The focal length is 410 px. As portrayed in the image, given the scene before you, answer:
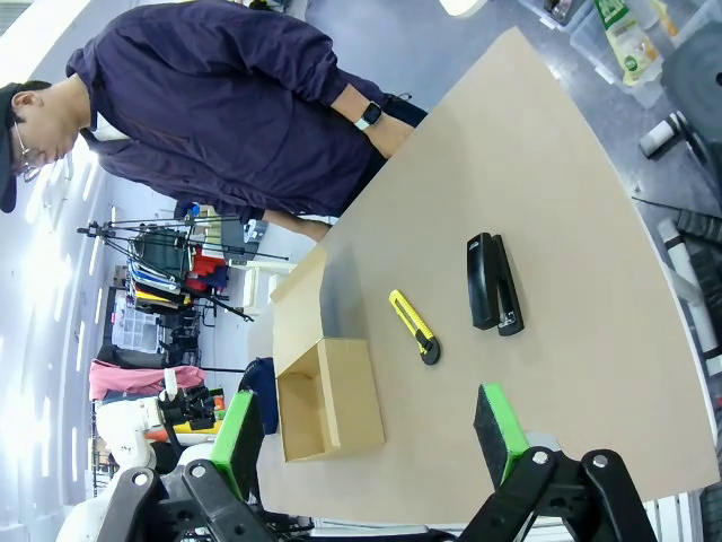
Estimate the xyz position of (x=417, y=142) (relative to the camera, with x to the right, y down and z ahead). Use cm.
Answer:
(9.1, -22.2, 63.9)

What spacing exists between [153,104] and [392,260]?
0.500 metres

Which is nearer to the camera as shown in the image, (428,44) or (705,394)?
(705,394)

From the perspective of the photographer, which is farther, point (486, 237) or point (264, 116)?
point (264, 116)

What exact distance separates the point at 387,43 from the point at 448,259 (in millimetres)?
2402

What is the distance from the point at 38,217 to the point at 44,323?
4.394 feet

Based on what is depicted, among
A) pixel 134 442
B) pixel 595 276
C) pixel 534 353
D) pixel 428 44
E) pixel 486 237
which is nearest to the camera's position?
pixel 595 276

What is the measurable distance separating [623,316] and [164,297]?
5.560 m

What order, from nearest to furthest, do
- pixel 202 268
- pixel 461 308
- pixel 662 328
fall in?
pixel 662 328 < pixel 461 308 < pixel 202 268

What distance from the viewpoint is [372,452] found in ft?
2.143

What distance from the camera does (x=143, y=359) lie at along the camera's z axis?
214.3 centimetres

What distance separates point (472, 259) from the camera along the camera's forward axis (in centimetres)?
46.0

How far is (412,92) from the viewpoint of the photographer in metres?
2.104

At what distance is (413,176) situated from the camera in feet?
2.099

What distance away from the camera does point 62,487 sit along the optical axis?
4.275 meters

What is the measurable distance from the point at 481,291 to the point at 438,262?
144mm

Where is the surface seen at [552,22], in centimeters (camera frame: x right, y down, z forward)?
(72.7, -98.1, 122.7)

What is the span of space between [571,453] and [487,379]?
0.141m

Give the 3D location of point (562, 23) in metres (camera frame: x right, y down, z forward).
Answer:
(0.722, -0.920, 1.145)

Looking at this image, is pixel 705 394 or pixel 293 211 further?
pixel 293 211

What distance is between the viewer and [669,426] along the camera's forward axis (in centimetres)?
27.0

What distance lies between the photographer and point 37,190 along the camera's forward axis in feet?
11.750

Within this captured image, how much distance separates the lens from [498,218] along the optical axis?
0.483 metres
